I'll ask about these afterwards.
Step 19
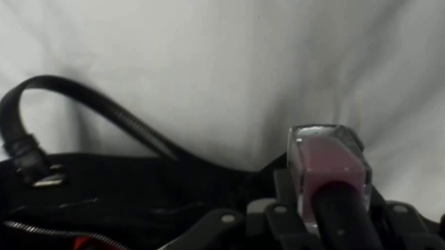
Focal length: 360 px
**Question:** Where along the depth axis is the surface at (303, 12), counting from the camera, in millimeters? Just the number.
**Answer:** 259

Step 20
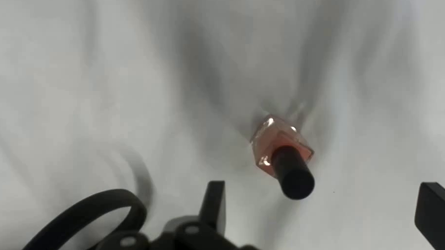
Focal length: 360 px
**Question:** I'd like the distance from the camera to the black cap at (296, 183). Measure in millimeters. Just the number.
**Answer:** 178

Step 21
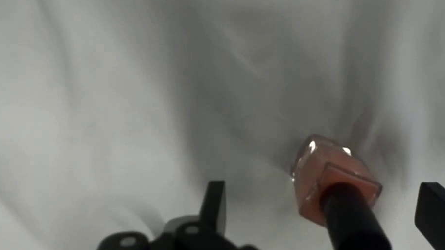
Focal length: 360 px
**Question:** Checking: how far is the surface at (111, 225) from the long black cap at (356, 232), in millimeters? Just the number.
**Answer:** 145

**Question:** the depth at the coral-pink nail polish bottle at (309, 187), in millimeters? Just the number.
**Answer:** 148

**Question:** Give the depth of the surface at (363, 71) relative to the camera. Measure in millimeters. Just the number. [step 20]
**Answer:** 240

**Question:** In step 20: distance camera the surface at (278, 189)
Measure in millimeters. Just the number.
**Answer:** 264

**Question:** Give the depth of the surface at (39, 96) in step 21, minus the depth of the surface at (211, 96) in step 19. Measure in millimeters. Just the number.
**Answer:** -95

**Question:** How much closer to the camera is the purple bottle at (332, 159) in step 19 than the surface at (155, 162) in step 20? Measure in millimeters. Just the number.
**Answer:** 121

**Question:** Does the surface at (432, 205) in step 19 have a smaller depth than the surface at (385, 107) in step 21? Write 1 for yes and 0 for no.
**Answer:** 0

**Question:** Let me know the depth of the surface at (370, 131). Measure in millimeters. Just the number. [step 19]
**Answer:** 271

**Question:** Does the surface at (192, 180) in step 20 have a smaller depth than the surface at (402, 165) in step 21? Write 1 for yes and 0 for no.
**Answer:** 0

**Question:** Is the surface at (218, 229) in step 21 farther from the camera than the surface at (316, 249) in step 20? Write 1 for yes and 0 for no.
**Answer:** 0

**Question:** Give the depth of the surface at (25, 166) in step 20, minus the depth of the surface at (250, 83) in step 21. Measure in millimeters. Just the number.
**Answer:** 81

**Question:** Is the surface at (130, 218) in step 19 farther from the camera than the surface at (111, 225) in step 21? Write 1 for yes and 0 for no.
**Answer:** 1

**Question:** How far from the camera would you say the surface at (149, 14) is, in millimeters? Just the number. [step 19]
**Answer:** 276

